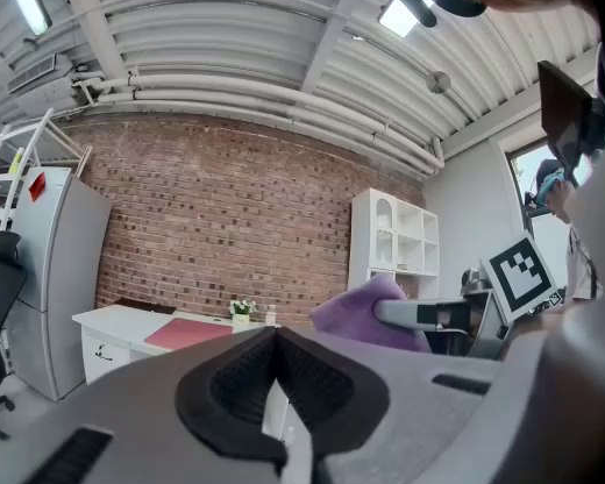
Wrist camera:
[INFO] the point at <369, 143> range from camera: 1.79m
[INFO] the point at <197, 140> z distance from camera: 1.28m
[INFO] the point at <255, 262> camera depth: 1.34m
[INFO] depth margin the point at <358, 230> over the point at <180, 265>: 0.41m
